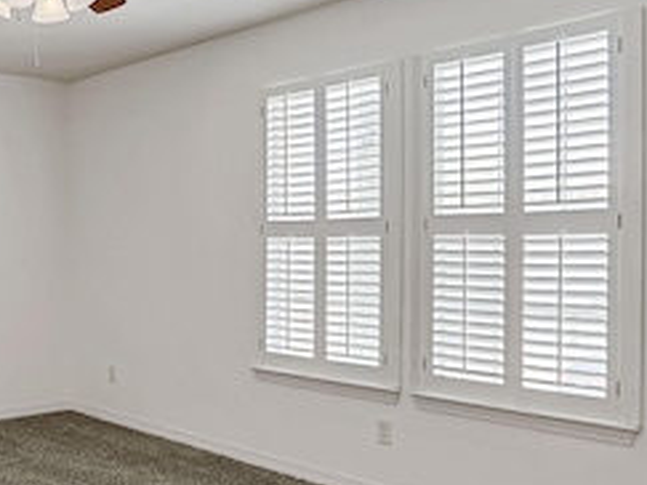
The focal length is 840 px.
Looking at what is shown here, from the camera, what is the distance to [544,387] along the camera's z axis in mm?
3702

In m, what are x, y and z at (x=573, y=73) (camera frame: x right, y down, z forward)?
(0.97, -0.68, 3.61)

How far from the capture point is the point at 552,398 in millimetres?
3688

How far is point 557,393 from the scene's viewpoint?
367 centimetres

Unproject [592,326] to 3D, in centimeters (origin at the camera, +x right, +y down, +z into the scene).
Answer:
(102, 33, 357)

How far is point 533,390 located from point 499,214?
2.45 feet

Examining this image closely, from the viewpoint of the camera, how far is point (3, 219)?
594 cm

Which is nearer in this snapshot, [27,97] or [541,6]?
[541,6]

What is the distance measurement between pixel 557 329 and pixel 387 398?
0.98 m

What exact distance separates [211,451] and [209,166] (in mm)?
1748

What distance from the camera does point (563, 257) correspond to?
143 inches

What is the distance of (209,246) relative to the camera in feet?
17.1

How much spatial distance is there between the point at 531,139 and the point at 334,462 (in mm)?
1940

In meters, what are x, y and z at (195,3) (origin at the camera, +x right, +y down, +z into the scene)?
(-0.68, -1.26, 4.38)

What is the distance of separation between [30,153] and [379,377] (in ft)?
11.0

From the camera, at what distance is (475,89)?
3.91 metres

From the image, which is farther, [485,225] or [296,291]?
[296,291]

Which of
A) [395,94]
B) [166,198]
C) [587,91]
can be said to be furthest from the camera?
[166,198]

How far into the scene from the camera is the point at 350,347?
4.40 meters

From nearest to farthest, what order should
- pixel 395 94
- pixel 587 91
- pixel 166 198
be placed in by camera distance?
1. pixel 587 91
2. pixel 395 94
3. pixel 166 198

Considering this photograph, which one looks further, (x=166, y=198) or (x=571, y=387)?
(x=166, y=198)

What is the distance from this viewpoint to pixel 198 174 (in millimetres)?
5280

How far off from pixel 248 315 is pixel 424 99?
166 centimetres
